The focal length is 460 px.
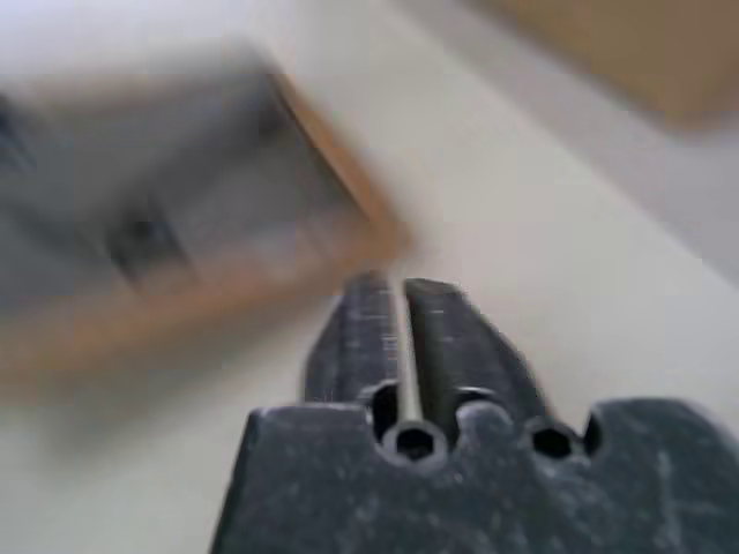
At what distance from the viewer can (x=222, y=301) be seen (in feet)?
0.490

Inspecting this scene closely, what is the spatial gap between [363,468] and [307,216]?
126mm

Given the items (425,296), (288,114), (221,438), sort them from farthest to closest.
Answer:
(288,114) > (221,438) > (425,296)

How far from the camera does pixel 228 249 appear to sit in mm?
160

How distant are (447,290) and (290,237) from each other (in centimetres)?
8.5

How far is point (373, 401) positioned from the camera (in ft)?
0.207

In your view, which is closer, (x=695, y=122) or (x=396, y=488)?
(x=396, y=488)

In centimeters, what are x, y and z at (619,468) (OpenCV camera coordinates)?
(2.7, 2.0, 4.7)

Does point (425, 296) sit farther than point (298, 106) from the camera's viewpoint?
No

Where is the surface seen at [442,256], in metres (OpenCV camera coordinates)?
(0.029, -0.007, 0.165)

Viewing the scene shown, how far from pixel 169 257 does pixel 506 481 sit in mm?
144

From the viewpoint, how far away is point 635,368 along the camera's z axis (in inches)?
5.72

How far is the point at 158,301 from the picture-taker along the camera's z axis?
0.148 m

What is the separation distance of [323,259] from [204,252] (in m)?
0.044

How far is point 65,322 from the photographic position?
140 millimetres

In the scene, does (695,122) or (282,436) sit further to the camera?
(695,122)

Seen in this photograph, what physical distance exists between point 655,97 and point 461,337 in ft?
0.622

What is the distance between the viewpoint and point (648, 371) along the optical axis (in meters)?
0.145

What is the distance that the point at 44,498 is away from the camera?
0.425 feet

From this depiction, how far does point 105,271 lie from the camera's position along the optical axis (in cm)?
15.5

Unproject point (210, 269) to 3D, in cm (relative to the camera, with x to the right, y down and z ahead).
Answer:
(-5.2, -0.2, 15.6)

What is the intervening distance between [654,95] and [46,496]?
270 millimetres

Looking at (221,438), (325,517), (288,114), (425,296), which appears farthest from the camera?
(288,114)
